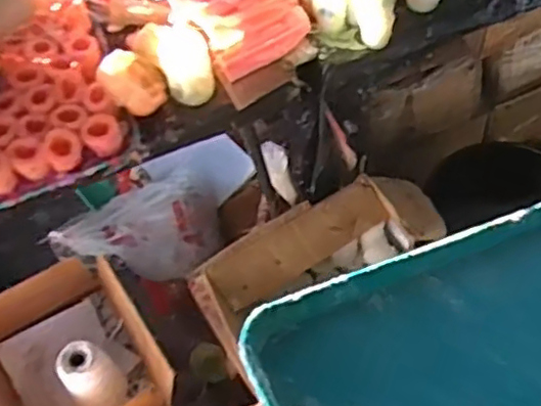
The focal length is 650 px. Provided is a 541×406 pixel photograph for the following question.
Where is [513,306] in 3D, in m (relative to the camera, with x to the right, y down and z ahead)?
(0.239, 0.101, 0.604)

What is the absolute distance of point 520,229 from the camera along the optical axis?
64.7 cm

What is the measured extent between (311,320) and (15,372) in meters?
1.01

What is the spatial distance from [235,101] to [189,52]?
9.7cm

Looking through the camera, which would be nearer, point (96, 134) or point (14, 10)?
point (96, 134)

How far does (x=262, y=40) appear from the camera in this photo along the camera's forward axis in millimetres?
1032

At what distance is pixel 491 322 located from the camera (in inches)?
23.09

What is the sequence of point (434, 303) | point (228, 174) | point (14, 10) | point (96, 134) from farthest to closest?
point (228, 174)
point (14, 10)
point (96, 134)
point (434, 303)

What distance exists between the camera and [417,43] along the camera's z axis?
1047 mm

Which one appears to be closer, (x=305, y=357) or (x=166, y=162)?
(x=305, y=357)

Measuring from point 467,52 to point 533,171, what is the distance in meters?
0.29

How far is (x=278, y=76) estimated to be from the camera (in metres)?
1.03

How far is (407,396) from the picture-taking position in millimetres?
519

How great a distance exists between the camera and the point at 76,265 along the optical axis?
1360 millimetres

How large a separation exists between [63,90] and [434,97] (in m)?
0.75

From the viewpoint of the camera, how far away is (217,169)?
1474mm

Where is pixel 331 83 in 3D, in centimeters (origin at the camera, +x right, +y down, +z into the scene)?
(10.2, -19.1, 103.8)

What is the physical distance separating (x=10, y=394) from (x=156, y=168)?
0.57 meters

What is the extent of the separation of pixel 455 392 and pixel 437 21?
692 mm

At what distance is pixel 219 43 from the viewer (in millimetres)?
1033

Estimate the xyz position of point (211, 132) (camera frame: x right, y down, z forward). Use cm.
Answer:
(-8.7, -11.0, 103.9)

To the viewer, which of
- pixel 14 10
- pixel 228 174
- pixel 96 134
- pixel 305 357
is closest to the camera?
pixel 305 357

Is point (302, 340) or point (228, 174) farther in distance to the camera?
point (228, 174)
